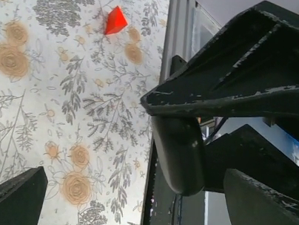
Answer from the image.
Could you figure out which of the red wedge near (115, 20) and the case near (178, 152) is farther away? red wedge
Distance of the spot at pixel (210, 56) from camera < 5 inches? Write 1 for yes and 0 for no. 0
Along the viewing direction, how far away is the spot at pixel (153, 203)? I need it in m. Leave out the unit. 0.455
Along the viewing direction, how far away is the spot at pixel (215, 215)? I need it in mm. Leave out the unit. 545
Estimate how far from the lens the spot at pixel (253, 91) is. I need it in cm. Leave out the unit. 15.4
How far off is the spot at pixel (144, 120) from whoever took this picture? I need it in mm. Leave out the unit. 505
